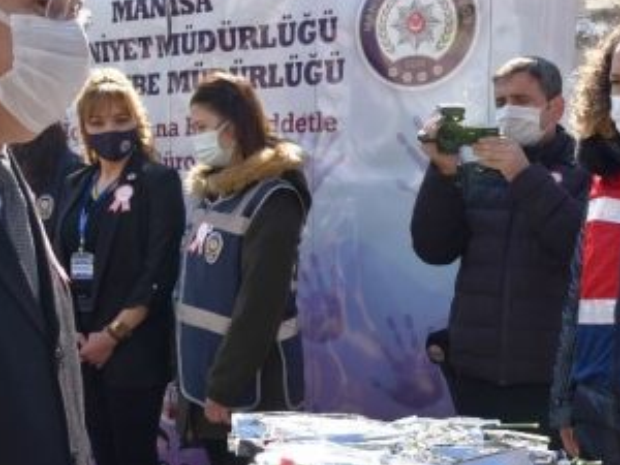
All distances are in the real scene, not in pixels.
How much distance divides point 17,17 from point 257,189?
2050 millimetres

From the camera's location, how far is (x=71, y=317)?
1921 mm

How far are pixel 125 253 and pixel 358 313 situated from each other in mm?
1058

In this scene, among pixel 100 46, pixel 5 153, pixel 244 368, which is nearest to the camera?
pixel 5 153

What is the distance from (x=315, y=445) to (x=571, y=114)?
130cm

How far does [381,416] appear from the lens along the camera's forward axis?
4.50m

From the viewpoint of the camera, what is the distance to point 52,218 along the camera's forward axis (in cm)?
445

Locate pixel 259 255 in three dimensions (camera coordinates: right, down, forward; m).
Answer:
(-0.17, 0.08, 3.68)

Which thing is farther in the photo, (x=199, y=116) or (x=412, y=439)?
(x=199, y=116)

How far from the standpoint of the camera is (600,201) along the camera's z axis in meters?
2.73

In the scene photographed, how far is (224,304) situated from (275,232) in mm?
349

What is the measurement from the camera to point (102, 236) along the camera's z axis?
13.4ft

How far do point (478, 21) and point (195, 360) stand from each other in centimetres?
167

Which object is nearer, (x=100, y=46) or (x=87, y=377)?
(x=87, y=377)

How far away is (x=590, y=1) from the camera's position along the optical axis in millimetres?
52813

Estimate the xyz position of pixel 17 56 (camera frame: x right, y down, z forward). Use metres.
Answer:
(-0.46, -0.28, 1.73)

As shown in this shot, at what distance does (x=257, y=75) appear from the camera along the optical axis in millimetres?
4834

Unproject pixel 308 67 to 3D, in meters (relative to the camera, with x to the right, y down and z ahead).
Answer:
(0.00, -0.73, 4.64)

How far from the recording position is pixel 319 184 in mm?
4657

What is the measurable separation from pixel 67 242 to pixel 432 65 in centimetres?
161

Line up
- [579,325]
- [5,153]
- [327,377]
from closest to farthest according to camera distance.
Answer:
1. [5,153]
2. [579,325]
3. [327,377]

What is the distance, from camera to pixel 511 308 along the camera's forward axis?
3356 mm

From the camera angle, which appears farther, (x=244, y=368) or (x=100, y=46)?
(x=100, y=46)
